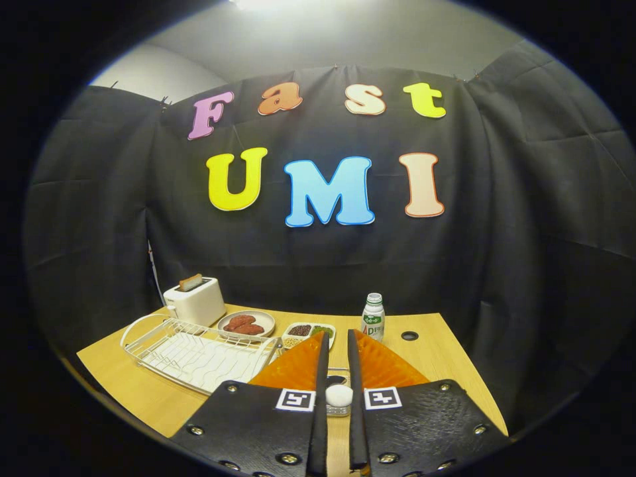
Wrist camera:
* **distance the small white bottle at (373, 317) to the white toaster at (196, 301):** 0.539 m
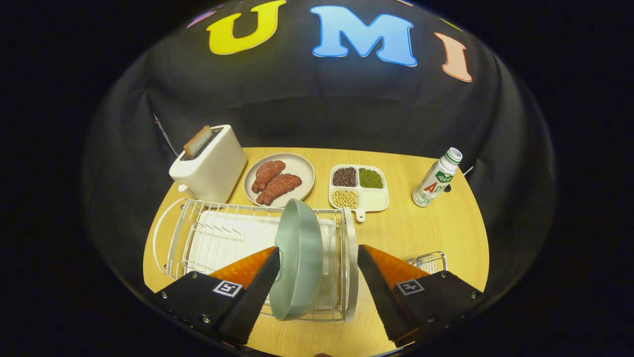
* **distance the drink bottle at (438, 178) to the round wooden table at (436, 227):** 0.161 m
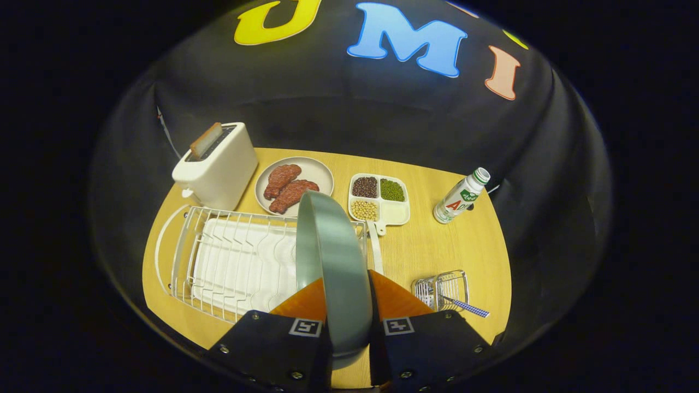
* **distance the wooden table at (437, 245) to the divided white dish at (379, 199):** 0.200 m
